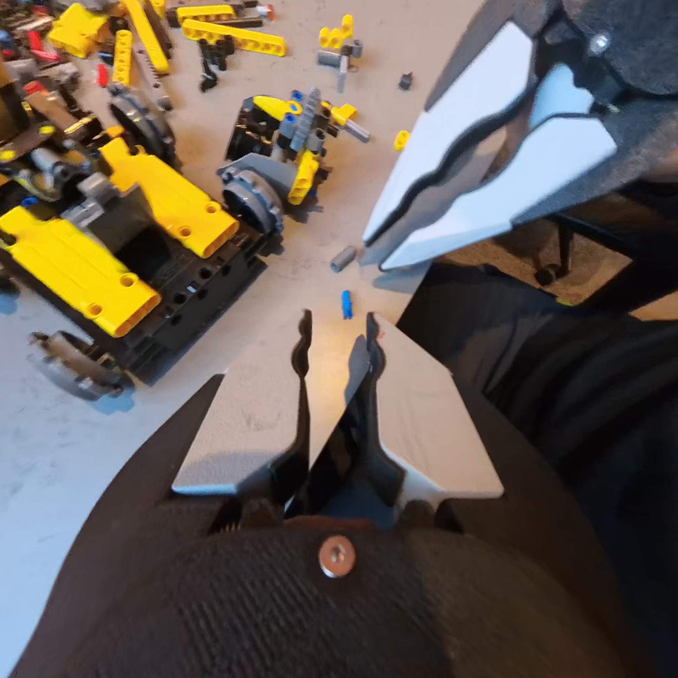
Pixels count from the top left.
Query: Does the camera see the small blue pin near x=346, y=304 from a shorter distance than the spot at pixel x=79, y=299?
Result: No.
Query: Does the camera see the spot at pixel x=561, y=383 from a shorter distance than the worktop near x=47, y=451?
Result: No.
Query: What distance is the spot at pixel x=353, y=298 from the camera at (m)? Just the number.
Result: 0.180
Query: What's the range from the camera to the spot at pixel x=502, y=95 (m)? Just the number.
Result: 0.127
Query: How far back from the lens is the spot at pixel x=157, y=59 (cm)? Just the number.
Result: 20.6
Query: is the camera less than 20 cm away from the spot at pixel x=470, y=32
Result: Yes.
